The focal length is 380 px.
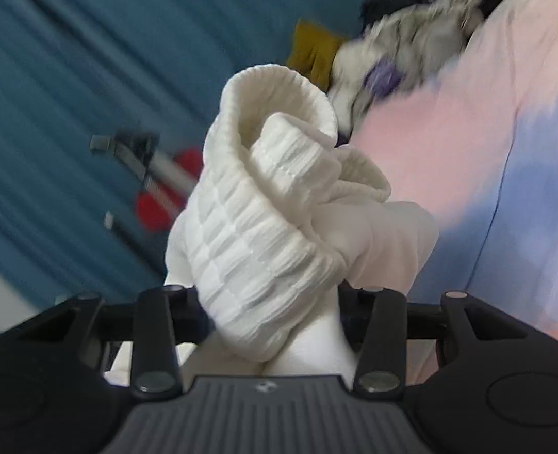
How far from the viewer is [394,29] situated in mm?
899

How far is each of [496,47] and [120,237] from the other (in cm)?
130.1

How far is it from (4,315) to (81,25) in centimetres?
158.3

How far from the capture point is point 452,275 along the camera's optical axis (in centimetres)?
32.7

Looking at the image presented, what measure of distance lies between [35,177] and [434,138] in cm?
190.4

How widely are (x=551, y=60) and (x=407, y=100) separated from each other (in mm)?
240

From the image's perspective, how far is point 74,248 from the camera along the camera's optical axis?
6.147ft

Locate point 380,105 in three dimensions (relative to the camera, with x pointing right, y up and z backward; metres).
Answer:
(0.165, 0.193, -0.579)

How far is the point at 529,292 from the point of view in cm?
24.9

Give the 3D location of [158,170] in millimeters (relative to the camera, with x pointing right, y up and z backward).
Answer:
(-481, 218, -1460)

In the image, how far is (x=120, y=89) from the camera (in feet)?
4.782

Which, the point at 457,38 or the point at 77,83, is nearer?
the point at 457,38

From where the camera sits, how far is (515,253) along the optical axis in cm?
27.9

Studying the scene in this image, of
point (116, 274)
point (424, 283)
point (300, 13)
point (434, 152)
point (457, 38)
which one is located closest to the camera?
point (424, 283)

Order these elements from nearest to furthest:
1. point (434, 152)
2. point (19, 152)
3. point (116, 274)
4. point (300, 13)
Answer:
point (434, 152) → point (300, 13) → point (19, 152) → point (116, 274)

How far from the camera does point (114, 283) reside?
1.974 metres

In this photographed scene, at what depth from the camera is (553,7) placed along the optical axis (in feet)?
1.158

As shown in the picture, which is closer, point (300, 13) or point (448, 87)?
point (448, 87)

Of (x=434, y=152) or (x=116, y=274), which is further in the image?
(x=116, y=274)

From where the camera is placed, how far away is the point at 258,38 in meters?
1.343

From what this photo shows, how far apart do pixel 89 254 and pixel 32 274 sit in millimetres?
443

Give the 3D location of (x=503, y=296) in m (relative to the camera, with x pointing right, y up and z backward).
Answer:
(0.181, -0.060, -0.269)

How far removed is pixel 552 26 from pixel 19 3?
6.377 feet
